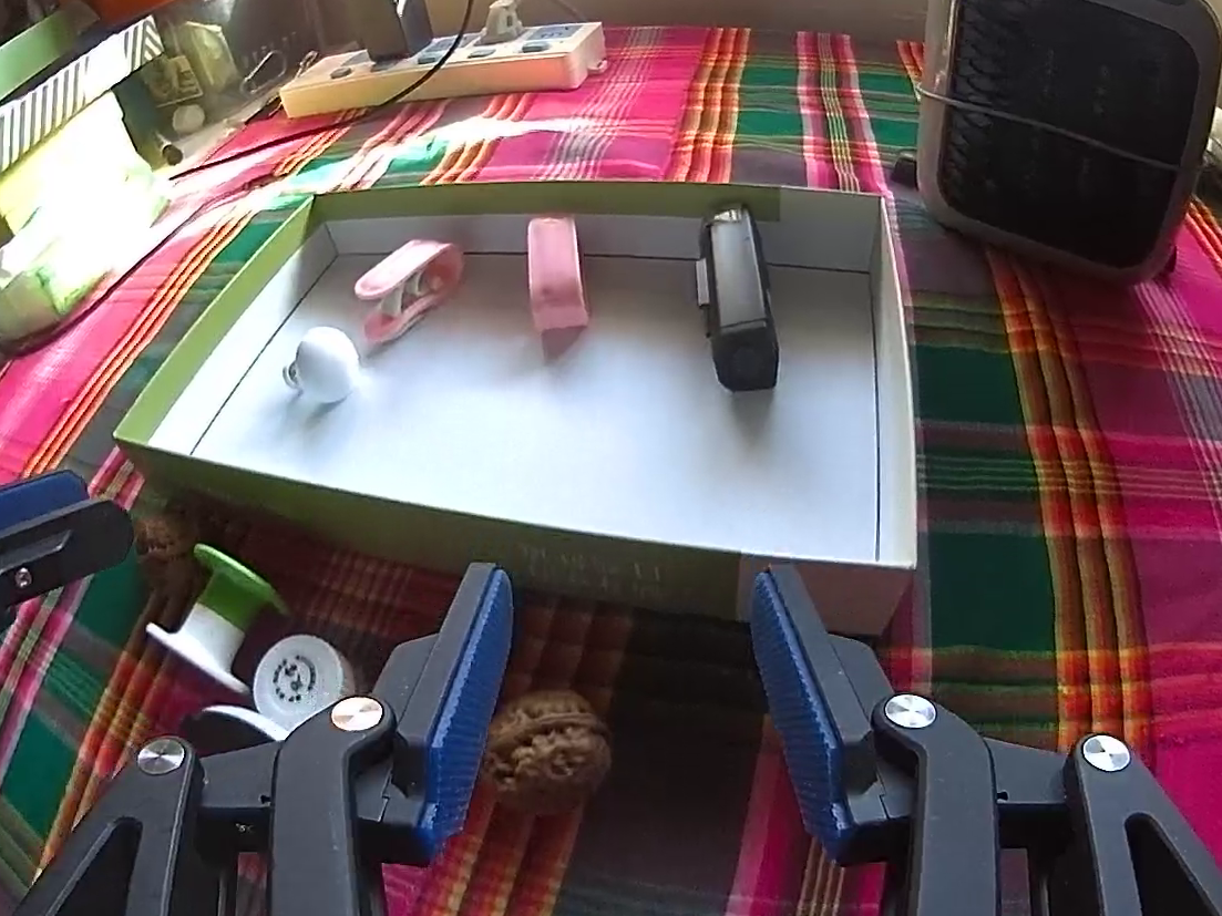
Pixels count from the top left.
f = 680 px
Which way should the camera pan to bring the pink clip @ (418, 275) to the middle of the frame: left or right?
left
In an unaltered print of this photo, which half, right or left, should you tell a friend to check for the pink clip?
left
